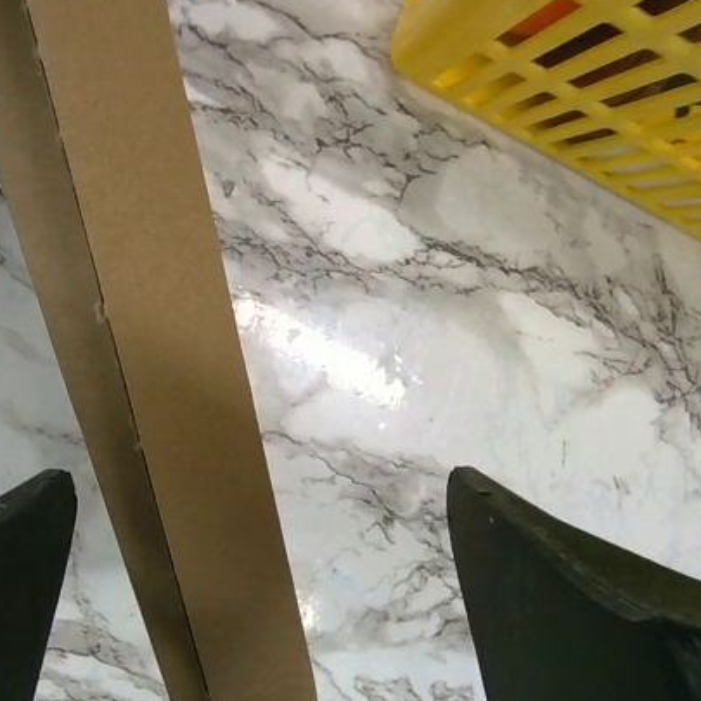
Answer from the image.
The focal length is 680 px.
* **Euclidean distance to the box at (70, 63) from fingertips:** 8.9cm.
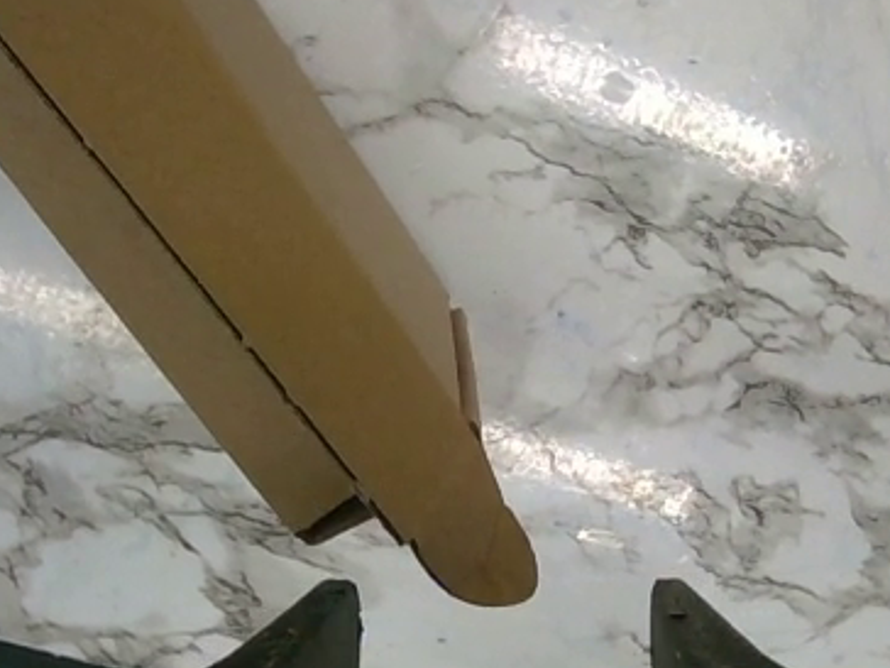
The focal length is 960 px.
* **Euclidean distance to the box at (81, 18) from fingertips:** 9.4cm.
